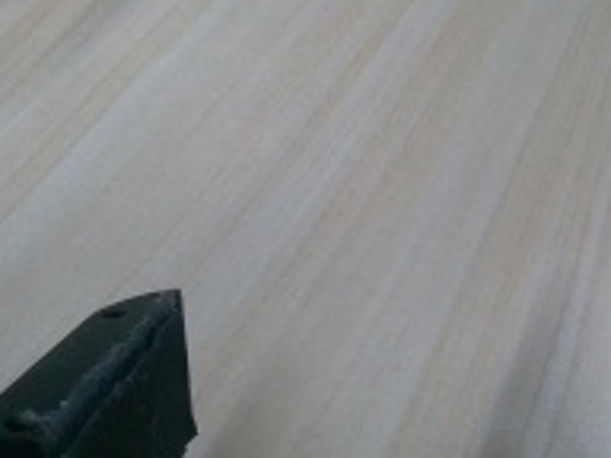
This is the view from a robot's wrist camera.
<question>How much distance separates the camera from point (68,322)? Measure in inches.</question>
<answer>Depth: 5.0 inches.</answer>
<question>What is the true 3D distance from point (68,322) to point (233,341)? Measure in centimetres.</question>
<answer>Roughly 2.9 centimetres in a straight line.</answer>
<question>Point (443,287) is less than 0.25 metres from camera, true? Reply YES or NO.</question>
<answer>YES</answer>
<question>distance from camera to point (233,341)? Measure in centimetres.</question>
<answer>I'd say 12.8 centimetres.</answer>
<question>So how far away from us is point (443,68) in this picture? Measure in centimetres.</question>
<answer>Around 17.1 centimetres.</answer>
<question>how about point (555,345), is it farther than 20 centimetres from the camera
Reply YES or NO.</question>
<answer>NO</answer>
